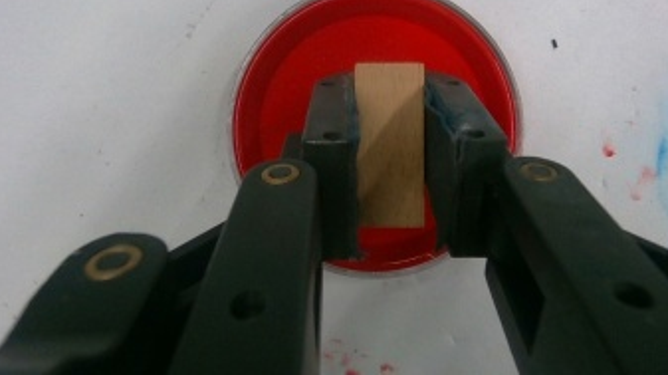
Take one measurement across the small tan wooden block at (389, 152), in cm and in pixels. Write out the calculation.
True size ≈ 3.8 cm
Opposite edges: (389, 64), (389, 227)
Size in the image = 227 - 64 = 163 px
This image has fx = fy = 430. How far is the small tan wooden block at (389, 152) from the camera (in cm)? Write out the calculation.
Depth = focal length × true size / size in the image = 430 × 3.8 / 163 = 10.0 cm
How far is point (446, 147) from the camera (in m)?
0.084
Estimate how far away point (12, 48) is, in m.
0.135
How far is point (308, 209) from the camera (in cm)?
6.7
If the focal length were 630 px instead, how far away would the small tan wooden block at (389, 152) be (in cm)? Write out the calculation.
Depth = focal length × true size / size in the image = 630 × 3.8 / 163 = 14.7 cm
